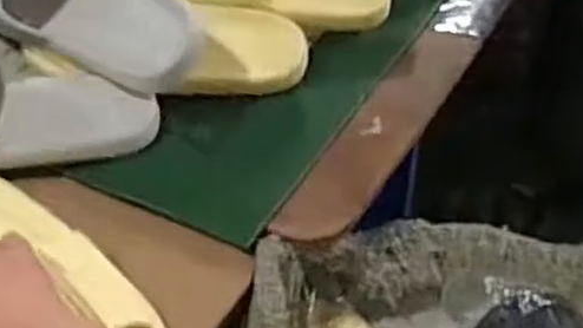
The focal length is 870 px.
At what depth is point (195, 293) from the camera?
2.148ft

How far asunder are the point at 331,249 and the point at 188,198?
124 millimetres

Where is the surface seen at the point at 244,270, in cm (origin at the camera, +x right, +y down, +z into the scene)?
(-3.6, 8.2, 67.7)

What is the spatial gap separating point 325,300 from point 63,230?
0.777 ft

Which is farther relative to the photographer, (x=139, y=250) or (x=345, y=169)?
(x=345, y=169)

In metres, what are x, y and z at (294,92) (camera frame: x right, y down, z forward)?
(0.003, -0.067, 0.817)

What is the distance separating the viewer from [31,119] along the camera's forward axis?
75.1 cm

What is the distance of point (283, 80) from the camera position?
81.1cm

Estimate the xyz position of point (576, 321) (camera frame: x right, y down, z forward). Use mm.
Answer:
(248, 137, 756)

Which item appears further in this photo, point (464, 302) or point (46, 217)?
point (464, 302)

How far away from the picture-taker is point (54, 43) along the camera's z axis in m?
0.787

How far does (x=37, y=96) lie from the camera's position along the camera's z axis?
771 mm

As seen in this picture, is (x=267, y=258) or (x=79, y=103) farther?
(x=79, y=103)

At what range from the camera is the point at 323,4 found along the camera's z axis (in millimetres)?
875

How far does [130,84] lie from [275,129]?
0.437 feet

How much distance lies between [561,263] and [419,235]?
0.137 metres

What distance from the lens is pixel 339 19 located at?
2.844 ft

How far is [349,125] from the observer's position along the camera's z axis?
0.797 m

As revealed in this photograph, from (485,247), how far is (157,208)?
305mm

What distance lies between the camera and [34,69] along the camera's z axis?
80.6 cm

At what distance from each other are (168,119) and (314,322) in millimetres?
219

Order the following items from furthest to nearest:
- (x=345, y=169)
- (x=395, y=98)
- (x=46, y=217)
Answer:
(x=395, y=98) → (x=345, y=169) → (x=46, y=217)

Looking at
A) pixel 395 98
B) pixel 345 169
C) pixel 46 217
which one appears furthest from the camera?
pixel 395 98
